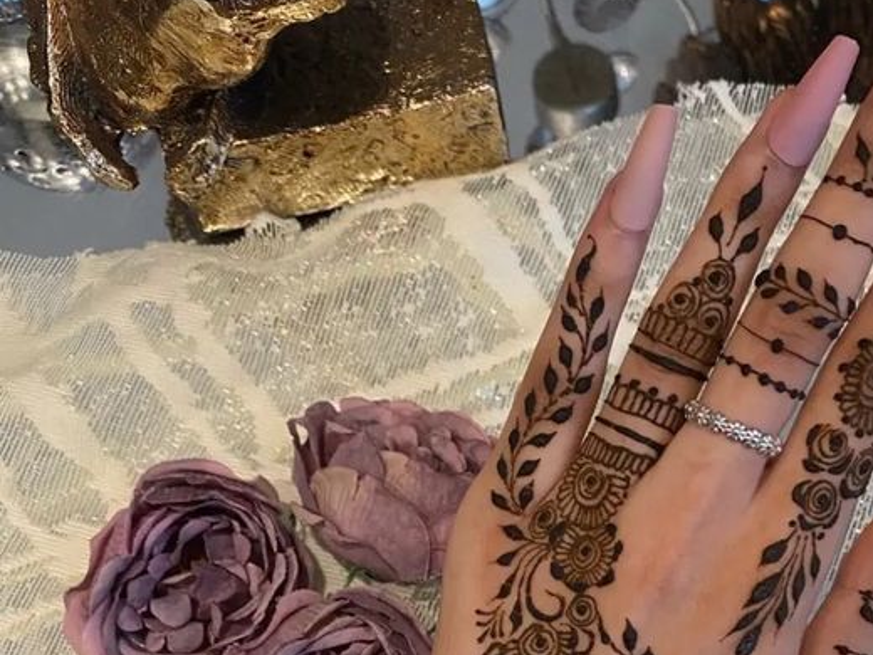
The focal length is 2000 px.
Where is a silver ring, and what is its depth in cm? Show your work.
Position in the image: (732, 429)
Endpoints: (685, 407), (779, 450)
Apparent size = √((779 - 685)² + (450 - 407)²) = 103 px
Real size ≈ 2.0 cm
Depth = focal length × real size / apparent size = 2000 × 2.0 / 103 = 38.8 cm
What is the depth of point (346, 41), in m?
0.484
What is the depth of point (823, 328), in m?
0.396
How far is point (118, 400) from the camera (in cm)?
46.6
